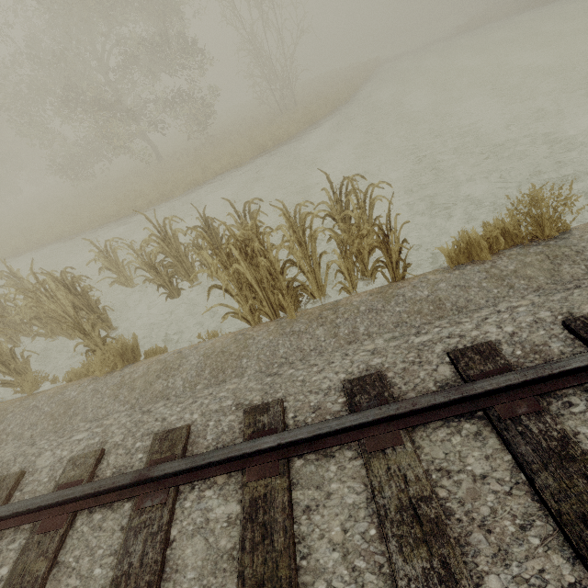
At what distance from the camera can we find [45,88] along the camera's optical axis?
642 inches

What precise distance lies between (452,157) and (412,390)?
26.4 feet

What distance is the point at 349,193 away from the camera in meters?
5.44

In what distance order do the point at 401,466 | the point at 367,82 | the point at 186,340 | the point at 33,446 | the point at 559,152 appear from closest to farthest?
the point at 401,466 < the point at 33,446 < the point at 186,340 < the point at 559,152 < the point at 367,82

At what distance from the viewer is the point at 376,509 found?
6.55 ft

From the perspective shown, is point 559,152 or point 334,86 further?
point 334,86

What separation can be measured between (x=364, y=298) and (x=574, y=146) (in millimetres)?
6908

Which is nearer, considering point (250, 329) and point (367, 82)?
point (250, 329)

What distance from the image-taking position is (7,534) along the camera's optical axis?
8.91 ft

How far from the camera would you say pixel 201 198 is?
12.8 metres

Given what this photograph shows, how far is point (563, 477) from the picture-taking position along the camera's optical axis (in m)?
1.79

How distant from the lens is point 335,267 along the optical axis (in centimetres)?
599

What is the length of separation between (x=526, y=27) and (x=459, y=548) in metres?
32.3

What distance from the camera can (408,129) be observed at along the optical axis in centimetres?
1137

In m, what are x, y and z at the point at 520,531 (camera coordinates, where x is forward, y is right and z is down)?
(1.71, 1.32, 1.38)

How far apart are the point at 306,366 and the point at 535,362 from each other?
6.60ft

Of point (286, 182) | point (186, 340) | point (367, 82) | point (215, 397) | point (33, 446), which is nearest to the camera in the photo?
point (215, 397)

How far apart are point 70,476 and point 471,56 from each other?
1080 inches

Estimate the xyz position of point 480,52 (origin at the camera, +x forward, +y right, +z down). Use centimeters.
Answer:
(1916, 1218, -1571)

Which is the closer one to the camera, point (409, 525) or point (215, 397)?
point (409, 525)

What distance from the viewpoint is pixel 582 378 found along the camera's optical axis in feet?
7.02
